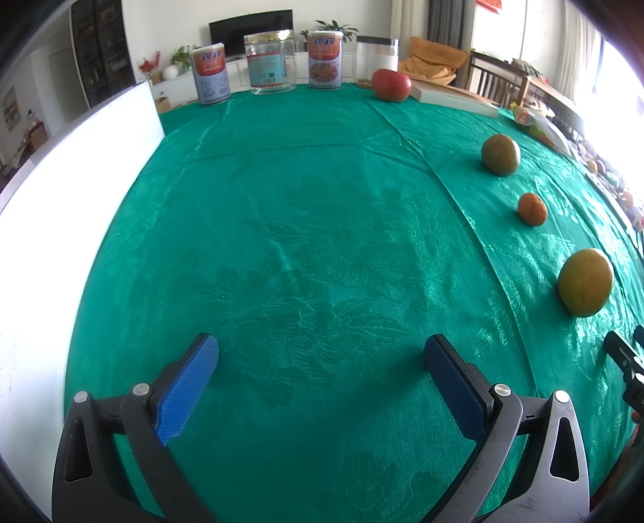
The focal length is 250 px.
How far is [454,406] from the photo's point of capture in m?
0.073

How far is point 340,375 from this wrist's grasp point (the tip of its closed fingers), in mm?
31

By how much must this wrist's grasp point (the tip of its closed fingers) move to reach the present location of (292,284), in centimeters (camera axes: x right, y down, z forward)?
(-1.4, -2.5, 0.4)

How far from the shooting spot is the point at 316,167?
0.202 meters

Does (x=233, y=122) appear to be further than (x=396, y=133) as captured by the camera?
Yes

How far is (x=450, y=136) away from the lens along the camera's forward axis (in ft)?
0.855

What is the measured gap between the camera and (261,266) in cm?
14.2

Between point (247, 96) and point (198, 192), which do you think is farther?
point (247, 96)

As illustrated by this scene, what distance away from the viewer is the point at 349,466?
8.0 cm

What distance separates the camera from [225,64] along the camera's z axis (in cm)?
31.6

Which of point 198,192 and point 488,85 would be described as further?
point 488,85

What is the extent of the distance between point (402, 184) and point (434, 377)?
15.2cm

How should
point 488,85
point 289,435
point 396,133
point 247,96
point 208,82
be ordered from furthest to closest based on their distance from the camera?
point 488,85, point 247,96, point 208,82, point 396,133, point 289,435

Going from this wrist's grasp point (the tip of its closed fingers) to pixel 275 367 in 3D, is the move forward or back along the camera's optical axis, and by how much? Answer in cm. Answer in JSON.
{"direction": "back", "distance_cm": 2.3}

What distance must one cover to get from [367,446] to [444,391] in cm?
4.0

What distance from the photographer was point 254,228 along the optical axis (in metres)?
0.160

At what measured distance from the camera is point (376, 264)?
141 millimetres

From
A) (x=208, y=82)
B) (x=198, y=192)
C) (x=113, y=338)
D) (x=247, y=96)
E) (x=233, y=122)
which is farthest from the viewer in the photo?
(x=247, y=96)

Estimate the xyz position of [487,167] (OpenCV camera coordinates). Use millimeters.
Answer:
(187, -109, 213)

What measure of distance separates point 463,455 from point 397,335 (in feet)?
0.240

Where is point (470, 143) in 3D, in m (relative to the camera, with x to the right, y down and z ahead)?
(0.200, -0.162, 0.254)

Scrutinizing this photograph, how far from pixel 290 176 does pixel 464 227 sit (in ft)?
0.471

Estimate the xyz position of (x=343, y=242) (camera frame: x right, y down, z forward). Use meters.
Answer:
(0.015, -0.014, 0.151)

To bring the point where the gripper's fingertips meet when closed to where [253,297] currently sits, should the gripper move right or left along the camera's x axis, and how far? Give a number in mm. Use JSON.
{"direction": "left", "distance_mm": 35}

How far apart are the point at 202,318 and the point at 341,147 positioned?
19.8 cm

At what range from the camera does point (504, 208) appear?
176 mm

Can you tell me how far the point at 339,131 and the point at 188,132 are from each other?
0.702ft
